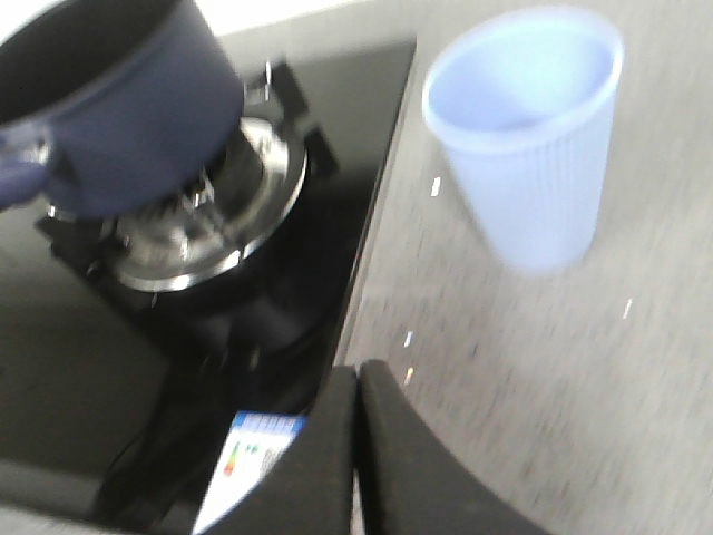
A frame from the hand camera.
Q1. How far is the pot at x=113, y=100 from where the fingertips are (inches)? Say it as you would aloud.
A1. Ten inches

